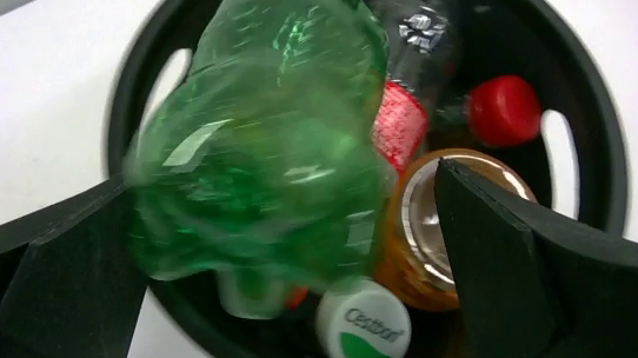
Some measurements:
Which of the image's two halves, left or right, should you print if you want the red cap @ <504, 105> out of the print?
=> left
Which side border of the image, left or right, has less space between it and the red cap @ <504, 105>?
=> right
